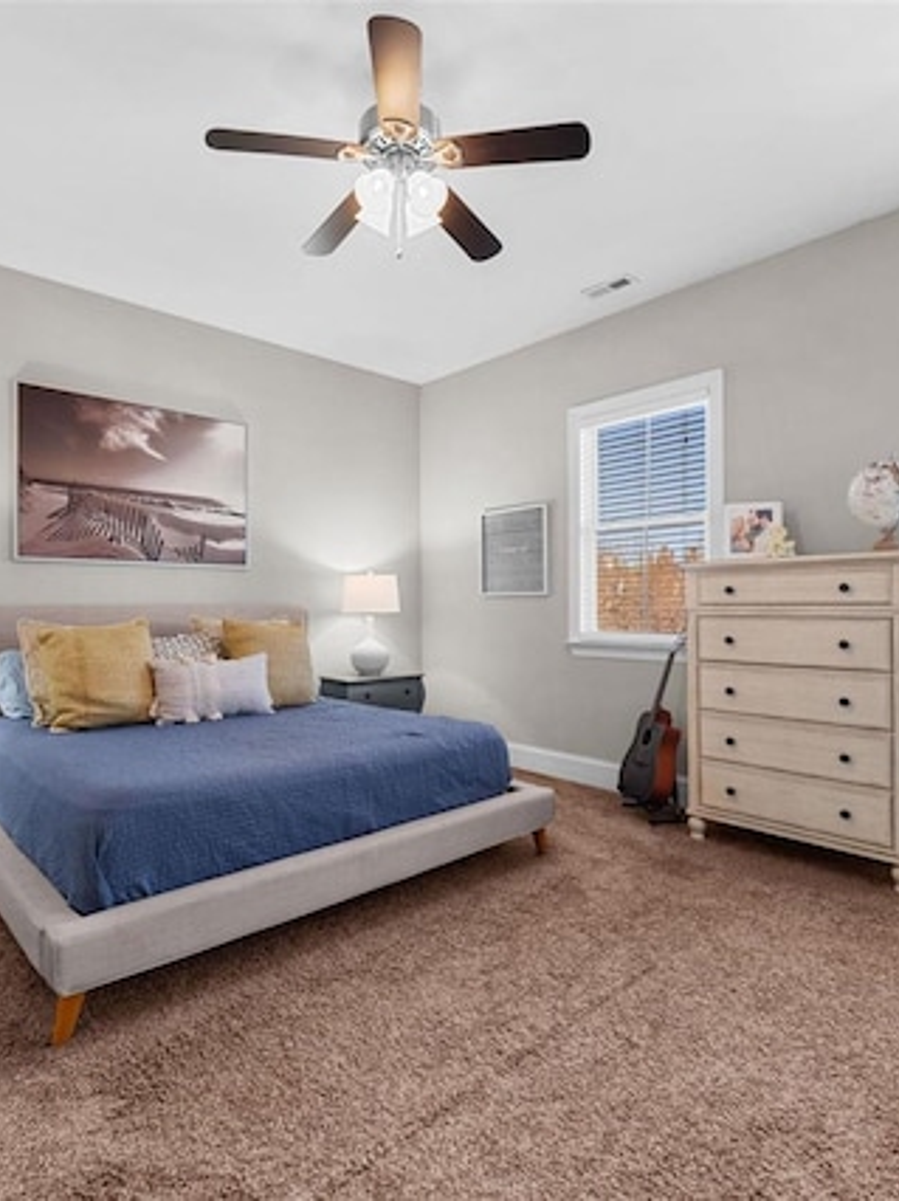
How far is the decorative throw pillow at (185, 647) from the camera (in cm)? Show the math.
Edge pixels: (151, 646), (220, 647)
True size ≈ 35.7 cm
Size in the image = √((220 - 151)² + (647 - 646)²) = 69 px
Focal length ≈ 710 px
Distance = focal length × true size / size in the image = 710 × 35.7 / 69 = 367.3 cm
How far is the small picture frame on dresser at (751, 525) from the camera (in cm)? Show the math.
Edge pixels: (723, 527), (785, 527)
True size ≈ 30.2 cm
Size in the image = 785 - 723 = 62 px
Distance = focal length × true size / size in the image = 710 × 30.2 / 62 = 345.8 cm
